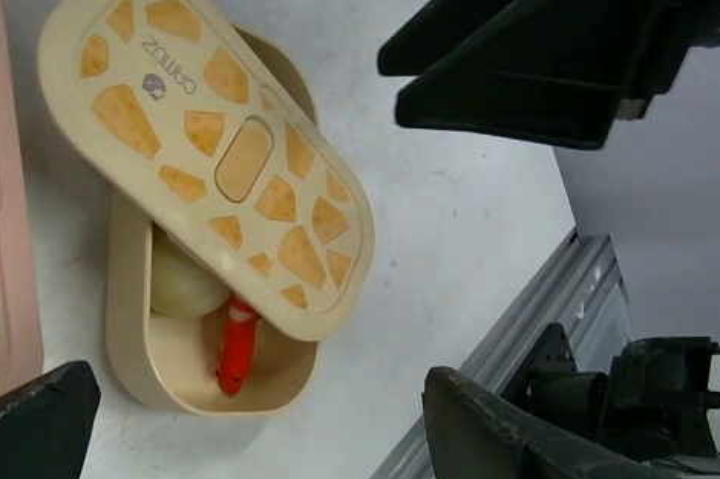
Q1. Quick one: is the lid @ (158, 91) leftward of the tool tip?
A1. yes

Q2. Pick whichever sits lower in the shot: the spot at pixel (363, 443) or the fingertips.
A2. the spot at pixel (363, 443)

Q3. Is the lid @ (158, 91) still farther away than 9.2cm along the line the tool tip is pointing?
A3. yes

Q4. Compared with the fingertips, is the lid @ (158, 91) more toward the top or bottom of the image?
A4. top

